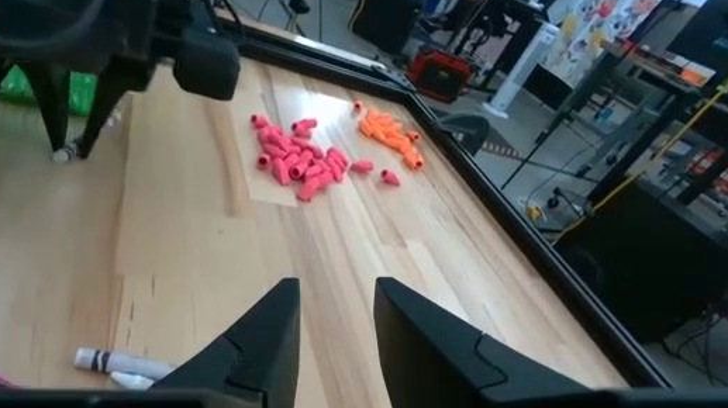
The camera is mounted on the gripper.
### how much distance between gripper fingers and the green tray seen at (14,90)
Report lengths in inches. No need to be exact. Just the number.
13

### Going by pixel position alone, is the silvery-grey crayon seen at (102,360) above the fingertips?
no

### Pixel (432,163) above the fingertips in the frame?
yes

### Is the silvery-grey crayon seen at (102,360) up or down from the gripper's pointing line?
down

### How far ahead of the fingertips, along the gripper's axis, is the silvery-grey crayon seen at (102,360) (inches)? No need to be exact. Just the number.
3

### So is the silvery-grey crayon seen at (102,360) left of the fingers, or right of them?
left

